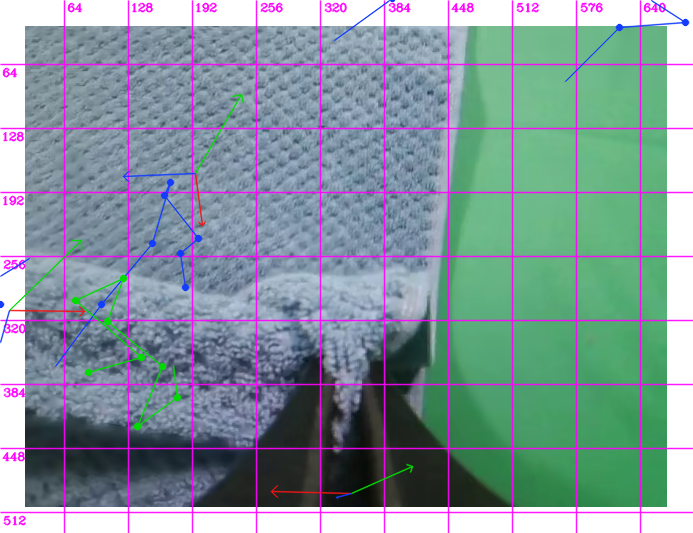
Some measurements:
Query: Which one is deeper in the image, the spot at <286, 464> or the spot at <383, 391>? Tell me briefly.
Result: Farther: the spot at <383, 391>
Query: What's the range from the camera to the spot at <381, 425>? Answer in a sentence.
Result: I'd estimate 3.4 in.
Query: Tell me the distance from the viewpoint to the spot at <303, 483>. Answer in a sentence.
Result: The spot at <303, 483> sits about 2.8 in away.
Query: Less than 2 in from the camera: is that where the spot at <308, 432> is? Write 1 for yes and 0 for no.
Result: 0
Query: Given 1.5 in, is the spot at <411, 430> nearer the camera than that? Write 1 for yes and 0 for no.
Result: 0
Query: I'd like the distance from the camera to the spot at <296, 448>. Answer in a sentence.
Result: That's 3.1 in.
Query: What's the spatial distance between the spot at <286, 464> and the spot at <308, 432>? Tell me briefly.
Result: Close to 0.4 in.
